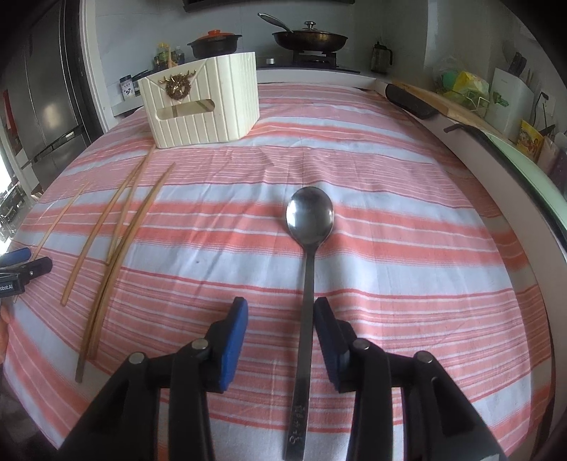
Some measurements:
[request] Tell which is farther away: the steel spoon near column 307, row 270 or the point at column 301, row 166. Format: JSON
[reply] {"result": "point at column 301, row 166"}
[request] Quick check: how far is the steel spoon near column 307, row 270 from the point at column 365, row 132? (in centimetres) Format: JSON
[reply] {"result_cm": 26.2}
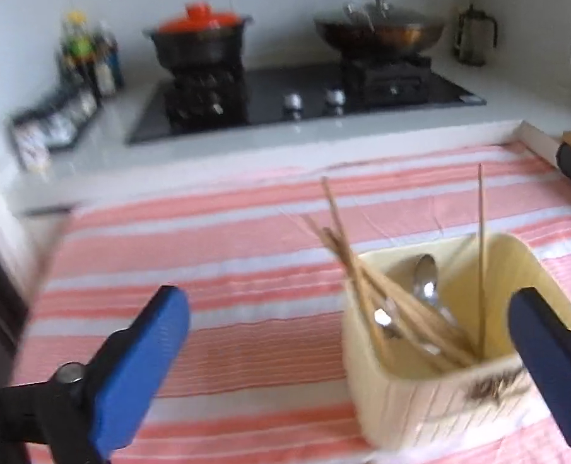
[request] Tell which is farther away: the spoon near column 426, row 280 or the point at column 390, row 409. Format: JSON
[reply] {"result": "spoon near column 426, row 280"}
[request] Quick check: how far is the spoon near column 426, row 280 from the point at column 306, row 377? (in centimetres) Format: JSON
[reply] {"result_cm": 14.4}
